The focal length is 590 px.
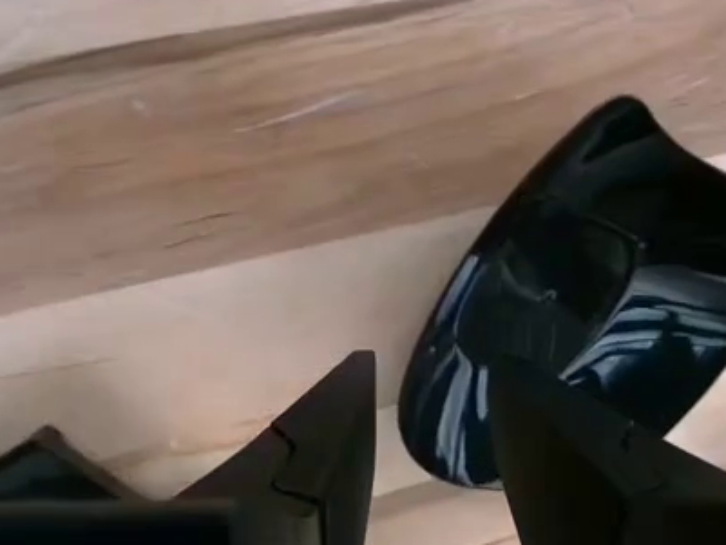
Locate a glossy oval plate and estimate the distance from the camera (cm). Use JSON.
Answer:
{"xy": [601, 290], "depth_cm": 13.9}

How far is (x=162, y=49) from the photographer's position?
100mm

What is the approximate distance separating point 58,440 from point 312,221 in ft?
0.250

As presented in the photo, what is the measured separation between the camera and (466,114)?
0.405 ft

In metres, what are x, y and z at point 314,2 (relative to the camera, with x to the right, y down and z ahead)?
(-0.009, -0.048, 0.103)

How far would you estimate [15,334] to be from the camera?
0.121 metres

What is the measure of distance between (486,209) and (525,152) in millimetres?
16

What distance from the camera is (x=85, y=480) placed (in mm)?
130

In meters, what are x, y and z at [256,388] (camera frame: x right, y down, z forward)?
(-0.026, 0.029, 0.147)

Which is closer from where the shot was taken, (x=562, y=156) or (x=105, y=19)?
(x=105, y=19)

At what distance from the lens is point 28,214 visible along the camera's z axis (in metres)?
0.110

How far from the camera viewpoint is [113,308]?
4.90 inches

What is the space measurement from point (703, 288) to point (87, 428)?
154mm

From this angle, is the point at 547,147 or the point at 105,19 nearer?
the point at 105,19

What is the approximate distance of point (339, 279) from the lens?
0.448ft

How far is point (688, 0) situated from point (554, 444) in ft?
0.347

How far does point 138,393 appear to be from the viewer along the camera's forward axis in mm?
138

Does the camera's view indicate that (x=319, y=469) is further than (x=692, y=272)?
No
